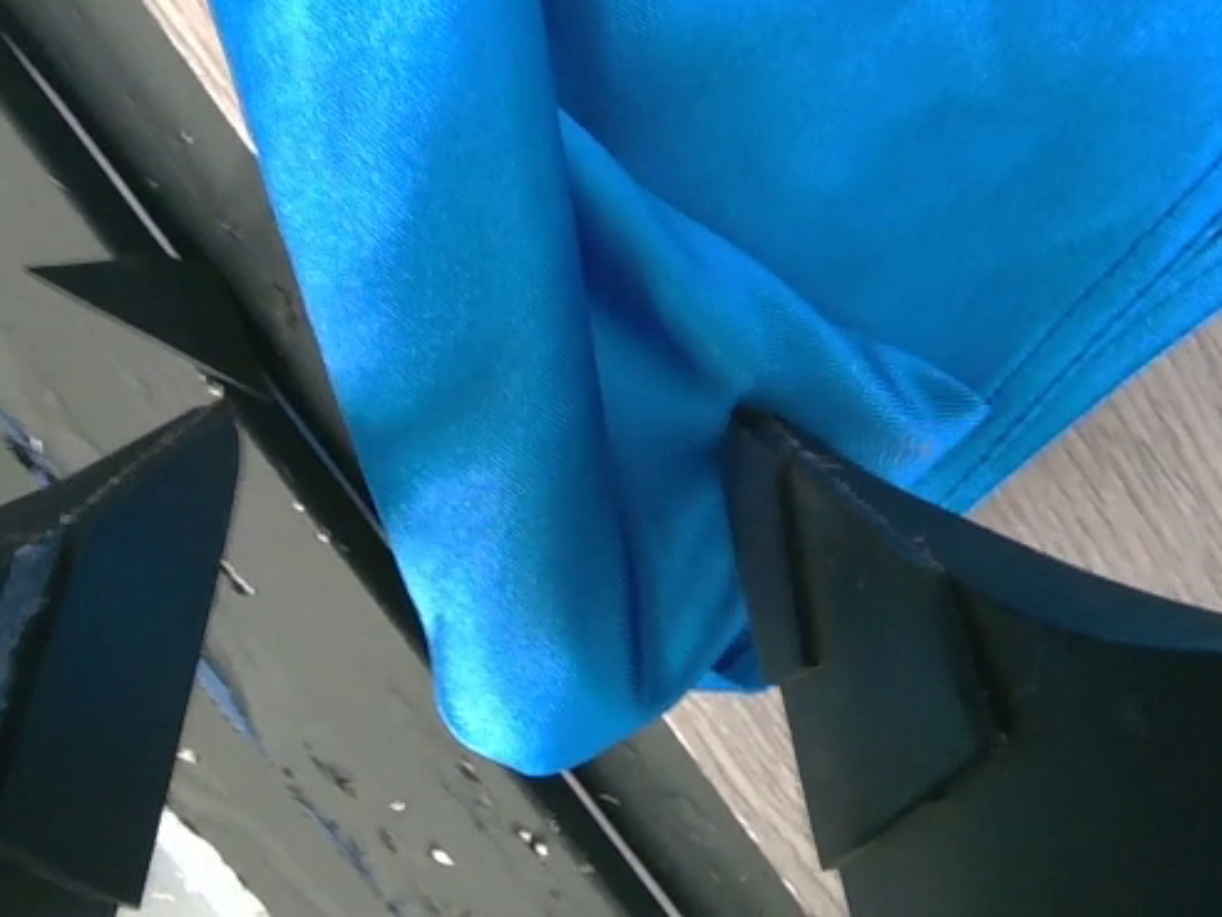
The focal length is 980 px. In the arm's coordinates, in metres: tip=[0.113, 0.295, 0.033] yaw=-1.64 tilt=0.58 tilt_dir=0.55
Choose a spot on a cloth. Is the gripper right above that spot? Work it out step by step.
Cloth: at (820, 78)
Going straight down, the gripper lands at: (482, 441)
Offset right in the image ≈ 0.041 m
Offset up in the image ≈ 0.055 m
Image right, in the arm's axes = (cos(yaw), sin(yaw)) = (cos(-1.64), sin(-1.64)) = (-0.069, -0.998)
Image up, in the arm's axes = (-sin(yaw), cos(yaw)) = (0.998, -0.069)
Move = offset right × image right + offset up × image up = 0.041 × (-0.069, -0.998) + 0.055 × (0.998, -0.069) = (0.052, -0.045) m
New position = tip + move = (0.113, 0.295) + (0.052, -0.045) = (0.165, 0.250) m
Length of the move = √(0.052² + (-0.045)²) = 0.069 m
Lined up (within 0.02 m)? 0.069 ≥ 0.02, so no
